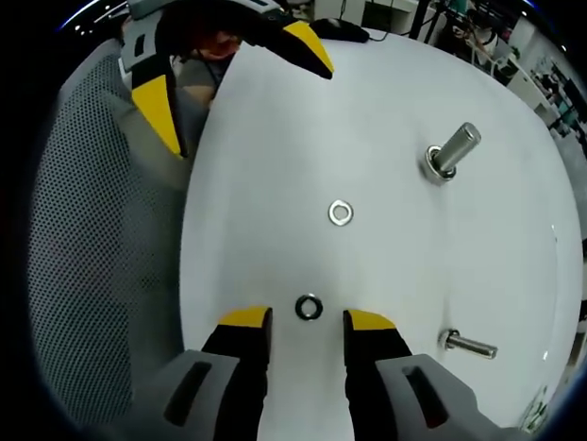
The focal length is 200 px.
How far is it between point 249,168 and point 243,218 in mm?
44

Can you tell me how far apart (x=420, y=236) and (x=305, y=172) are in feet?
0.352

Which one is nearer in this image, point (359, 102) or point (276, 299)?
point (276, 299)

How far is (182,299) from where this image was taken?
0.443 ft

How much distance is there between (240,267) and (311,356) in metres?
0.084

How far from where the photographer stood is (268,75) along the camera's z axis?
7.94 inches

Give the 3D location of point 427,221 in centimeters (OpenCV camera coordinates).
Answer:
(11.2, 0.0, 14.0)

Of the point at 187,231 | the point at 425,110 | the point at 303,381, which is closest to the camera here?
the point at 303,381

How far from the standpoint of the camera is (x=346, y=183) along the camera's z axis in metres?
0.153

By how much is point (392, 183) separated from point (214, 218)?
148 mm

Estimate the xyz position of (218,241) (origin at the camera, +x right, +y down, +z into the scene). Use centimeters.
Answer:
(-5.8, 1.6, 14.6)

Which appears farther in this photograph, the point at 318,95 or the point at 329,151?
the point at 318,95

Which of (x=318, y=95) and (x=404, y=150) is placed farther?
(x=318, y=95)

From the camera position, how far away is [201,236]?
0.148 m

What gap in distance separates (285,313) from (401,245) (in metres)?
0.100

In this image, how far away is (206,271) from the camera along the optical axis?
5.53 inches

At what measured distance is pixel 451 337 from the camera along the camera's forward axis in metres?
0.103

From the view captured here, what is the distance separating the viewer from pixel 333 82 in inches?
7.52

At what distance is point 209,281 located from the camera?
138 mm

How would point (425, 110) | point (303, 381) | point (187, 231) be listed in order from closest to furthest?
point (303, 381) < point (187, 231) < point (425, 110)

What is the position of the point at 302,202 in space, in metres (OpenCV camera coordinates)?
(0.007, -0.014, 0.151)

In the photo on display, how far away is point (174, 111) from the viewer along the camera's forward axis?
0.257 feet

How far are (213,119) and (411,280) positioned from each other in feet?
0.790
